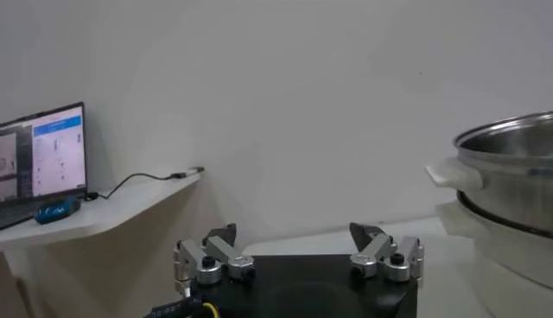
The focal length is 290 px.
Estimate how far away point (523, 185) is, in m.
0.260
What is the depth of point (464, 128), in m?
0.623
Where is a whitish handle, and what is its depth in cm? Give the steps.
Position in the image: (452, 174)
Edges: (425, 168), (481, 178)
Apparent span = √((481 - 425)² + (178 - 168)²) = 57 px
Physical span ≈ 6.8 cm
Distance = focal length · physical span / apparent span = 290 · 6.8 / 57 = 34.6 cm
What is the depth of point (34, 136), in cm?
78.0
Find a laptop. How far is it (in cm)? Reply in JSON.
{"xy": [43, 155], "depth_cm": 76.4}
